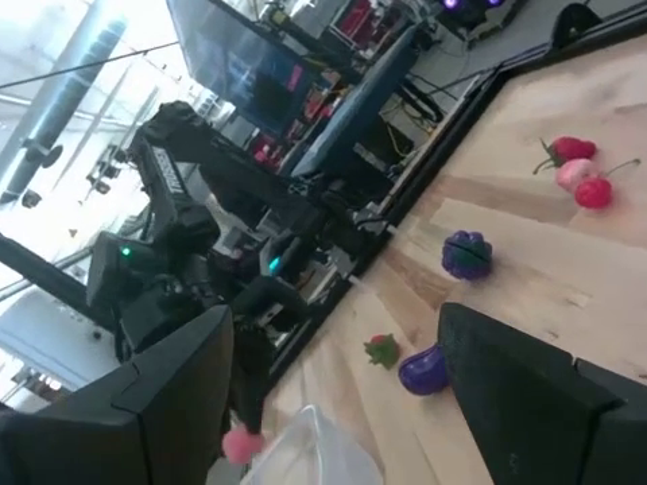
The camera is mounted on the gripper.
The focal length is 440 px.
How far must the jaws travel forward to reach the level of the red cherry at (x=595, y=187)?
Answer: The red cherry at (x=595, y=187) is 24.2 cm ahead.
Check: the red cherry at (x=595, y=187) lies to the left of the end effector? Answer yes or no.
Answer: No.
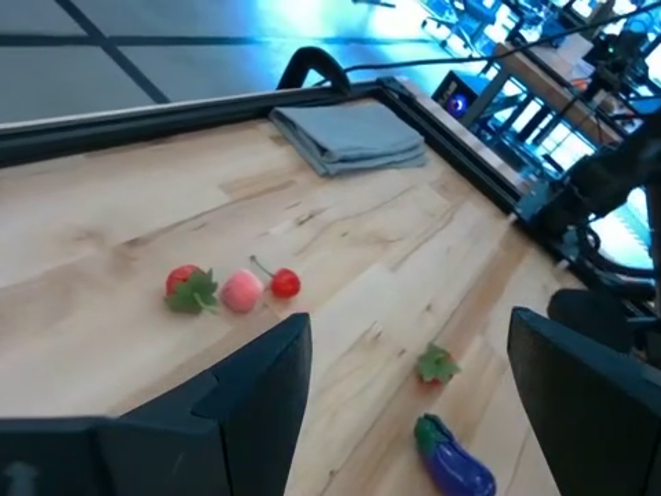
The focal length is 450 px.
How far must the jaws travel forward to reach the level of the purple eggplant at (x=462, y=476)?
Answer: The purple eggplant at (x=462, y=476) is 15.0 cm ahead.
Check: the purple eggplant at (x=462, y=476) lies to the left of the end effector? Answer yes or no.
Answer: No.
